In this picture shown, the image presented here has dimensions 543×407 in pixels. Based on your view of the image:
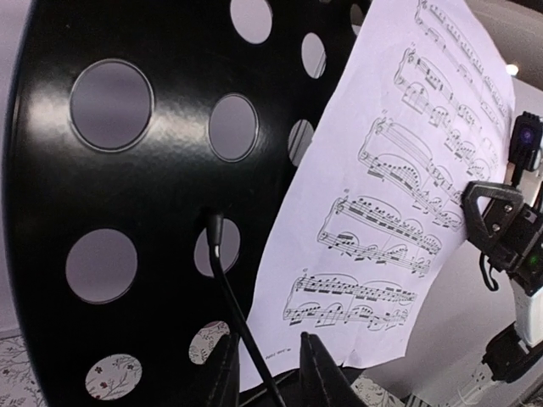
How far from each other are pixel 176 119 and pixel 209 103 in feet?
0.04

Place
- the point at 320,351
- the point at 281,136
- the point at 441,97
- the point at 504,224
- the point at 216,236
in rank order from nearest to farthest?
the point at 320,351, the point at 216,236, the point at 281,136, the point at 441,97, the point at 504,224

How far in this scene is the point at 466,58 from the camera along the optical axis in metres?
0.15

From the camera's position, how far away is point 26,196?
0.165ft

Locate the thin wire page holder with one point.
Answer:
(230,289)

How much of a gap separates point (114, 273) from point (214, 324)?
51 mm

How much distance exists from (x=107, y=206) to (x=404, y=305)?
0.738 ft

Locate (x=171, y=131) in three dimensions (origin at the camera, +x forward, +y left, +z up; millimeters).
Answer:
(77, 28, 19)

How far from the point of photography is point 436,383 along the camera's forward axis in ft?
2.11

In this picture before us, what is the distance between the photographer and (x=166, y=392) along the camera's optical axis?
3.62 inches

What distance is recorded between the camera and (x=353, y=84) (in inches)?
4.75

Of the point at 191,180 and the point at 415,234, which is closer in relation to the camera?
the point at 191,180

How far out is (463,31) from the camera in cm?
14.0

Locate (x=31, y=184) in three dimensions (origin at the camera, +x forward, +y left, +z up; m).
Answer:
(0.051, 0.054, 0.004)

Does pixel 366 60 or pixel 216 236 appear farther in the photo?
pixel 366 60

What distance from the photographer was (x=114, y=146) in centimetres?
6.6

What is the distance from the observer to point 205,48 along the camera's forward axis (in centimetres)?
7.9

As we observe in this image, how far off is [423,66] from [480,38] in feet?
0.27
